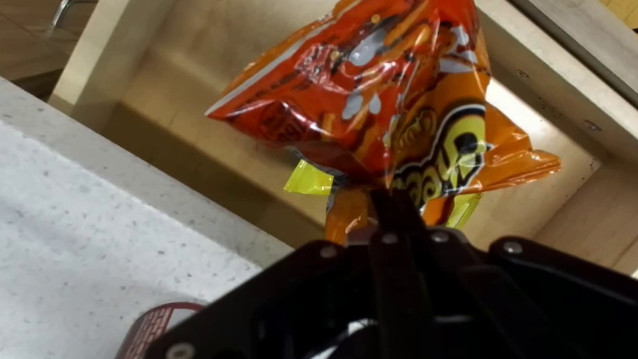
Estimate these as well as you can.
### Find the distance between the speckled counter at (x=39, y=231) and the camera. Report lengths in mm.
193 mm.

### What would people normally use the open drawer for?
It is normally used for storing things.

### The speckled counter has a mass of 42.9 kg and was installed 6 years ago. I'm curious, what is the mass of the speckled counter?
The speckled counter has a mass of 42.9 kg.

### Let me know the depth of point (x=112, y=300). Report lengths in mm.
207 mm.

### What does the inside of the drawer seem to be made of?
It seems to be made of light-coloured wood.

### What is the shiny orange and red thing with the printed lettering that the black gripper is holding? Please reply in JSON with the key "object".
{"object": "bag of Cheetos"}

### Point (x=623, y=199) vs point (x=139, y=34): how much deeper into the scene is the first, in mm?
56 mm.

